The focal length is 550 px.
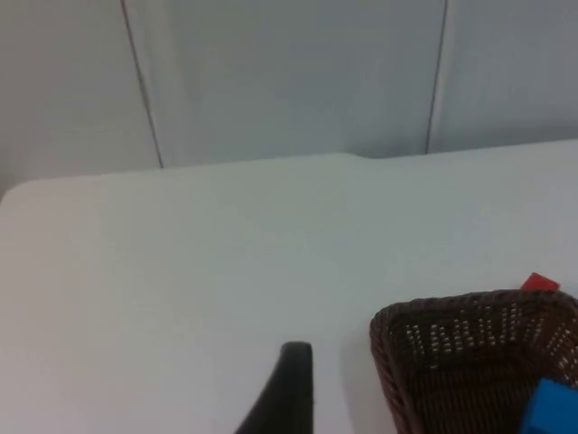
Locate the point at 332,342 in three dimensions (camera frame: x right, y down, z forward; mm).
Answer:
(40, 114, 551)

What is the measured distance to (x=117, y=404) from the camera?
0.50m

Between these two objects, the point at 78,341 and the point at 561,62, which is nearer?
the point at 78,341

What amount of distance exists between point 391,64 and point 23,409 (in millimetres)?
586

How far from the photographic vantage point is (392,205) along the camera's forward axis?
72.2 cm

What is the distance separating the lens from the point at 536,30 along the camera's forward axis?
2.444ft

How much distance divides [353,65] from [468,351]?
40.6 centimetres

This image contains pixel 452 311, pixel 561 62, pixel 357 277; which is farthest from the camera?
pixel 561 62

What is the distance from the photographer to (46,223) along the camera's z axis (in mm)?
711

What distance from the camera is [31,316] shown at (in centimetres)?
58.8

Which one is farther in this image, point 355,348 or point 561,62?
point 561,62

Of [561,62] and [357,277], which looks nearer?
[357,277]

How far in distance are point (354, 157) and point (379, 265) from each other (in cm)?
23.2

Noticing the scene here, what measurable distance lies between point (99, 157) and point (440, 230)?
1.544ft

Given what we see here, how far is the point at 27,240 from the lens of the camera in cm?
68.5

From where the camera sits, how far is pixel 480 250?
25.65 inches

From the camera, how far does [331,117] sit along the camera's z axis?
0.79m

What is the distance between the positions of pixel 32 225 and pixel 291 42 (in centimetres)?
40.1

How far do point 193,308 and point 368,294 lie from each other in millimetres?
189

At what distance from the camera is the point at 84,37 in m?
0.66

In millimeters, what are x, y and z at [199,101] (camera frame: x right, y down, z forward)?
(-124, -167, 740)

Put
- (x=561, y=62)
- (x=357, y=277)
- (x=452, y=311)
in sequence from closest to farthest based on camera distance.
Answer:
(x=452, y=311) < (x=357, y=277) < (x=561, y=62)

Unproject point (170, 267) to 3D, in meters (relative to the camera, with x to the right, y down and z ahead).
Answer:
(-0.142, 0.046, 0.642)
